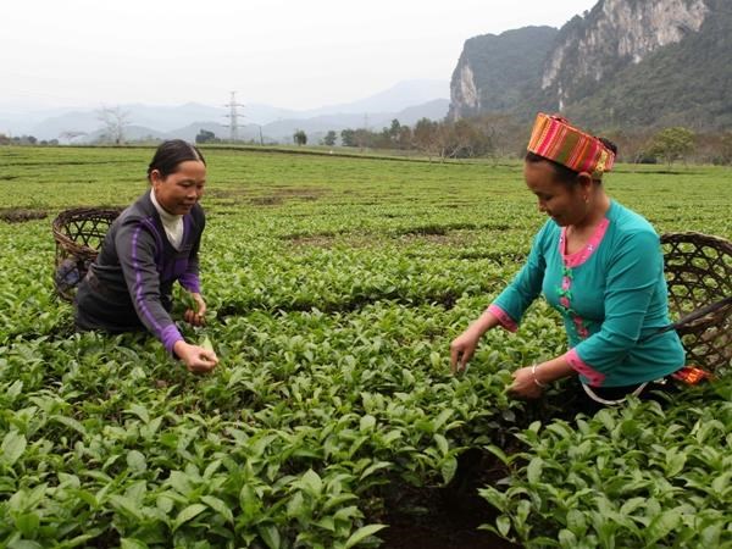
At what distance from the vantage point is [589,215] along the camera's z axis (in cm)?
292

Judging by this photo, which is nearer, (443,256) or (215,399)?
(215,399)

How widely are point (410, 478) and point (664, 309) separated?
148cm

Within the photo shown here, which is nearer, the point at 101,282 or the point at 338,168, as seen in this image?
the point at 101,282

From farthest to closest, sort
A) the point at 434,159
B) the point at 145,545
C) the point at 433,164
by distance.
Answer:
the point at 434,159 > the point at 433,164 > the point at 145,545

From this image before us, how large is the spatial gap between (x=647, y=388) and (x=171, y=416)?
7.54 ft

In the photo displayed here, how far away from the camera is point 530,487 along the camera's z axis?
2336mm

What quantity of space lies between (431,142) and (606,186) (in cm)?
3445

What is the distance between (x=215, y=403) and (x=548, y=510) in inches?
67.3

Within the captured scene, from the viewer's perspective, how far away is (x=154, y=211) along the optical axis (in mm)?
3648

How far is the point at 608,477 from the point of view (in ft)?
7.68

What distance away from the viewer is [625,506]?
6.92 ft

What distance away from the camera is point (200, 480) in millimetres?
2223

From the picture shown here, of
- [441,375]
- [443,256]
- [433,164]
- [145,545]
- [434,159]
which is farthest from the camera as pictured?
[434,159]

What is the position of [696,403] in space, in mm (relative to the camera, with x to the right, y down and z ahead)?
(1573, 613, 2996)

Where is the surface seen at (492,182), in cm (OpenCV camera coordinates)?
(821, -599, 4088)

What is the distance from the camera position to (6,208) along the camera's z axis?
1969 centimetres

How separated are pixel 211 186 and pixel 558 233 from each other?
30755 mm

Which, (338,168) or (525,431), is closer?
(525,431)

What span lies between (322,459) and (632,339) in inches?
57.0

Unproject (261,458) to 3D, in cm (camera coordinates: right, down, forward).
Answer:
(-40, 71, 244)

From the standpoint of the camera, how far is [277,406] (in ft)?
9.49

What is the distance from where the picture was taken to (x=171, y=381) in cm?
350
